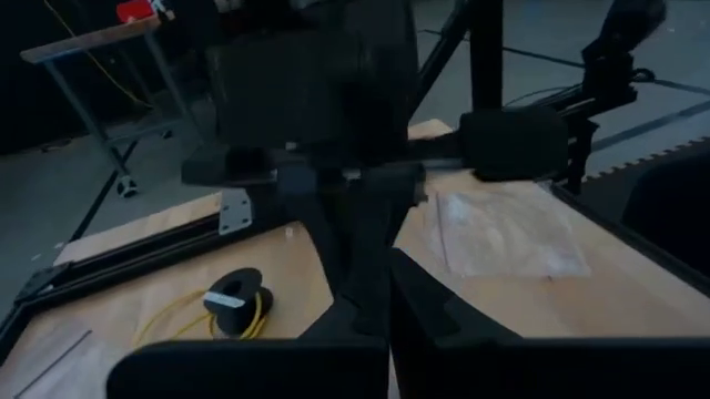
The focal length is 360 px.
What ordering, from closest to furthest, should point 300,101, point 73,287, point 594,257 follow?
point 300,101 < point 594,257 < point 73,287

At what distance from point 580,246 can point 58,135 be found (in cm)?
487.0

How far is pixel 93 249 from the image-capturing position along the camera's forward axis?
1.974 feet

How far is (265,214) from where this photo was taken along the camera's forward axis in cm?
53.6

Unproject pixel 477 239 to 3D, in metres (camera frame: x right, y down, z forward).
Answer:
(0.143, 0.045, 0.428)

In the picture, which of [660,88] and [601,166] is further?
[660,88]

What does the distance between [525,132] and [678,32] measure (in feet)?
12.432

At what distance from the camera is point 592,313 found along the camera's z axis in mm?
323

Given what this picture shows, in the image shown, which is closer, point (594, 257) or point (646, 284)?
point (646, 284)

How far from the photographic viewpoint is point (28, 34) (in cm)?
325.3

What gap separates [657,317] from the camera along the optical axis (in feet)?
1.004

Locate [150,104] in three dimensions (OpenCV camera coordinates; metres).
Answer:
(-1.959, -0.924, 3.367)

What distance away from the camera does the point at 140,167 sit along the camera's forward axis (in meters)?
2.944

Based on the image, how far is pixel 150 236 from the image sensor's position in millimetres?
569

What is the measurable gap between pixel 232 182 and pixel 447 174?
0.422 meters

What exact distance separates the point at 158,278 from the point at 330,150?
0.450 m

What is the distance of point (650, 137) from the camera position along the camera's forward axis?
1762 mm
